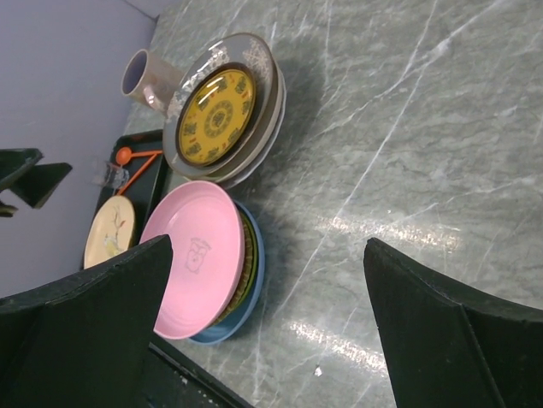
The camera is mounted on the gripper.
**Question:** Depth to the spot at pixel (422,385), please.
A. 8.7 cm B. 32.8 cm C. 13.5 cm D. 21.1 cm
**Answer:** A. 8.7 cm

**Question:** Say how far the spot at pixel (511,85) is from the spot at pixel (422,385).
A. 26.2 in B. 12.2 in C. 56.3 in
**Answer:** B. 12.2 in

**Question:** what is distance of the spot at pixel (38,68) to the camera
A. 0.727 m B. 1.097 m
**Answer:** A. 0.727 m

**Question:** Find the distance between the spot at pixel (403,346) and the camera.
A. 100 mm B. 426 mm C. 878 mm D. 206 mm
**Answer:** A. 100 mm

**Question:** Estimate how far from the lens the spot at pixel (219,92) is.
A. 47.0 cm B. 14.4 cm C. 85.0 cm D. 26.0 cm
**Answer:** A. 47.0 cm

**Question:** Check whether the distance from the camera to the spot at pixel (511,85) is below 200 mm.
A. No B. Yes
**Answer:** A. No

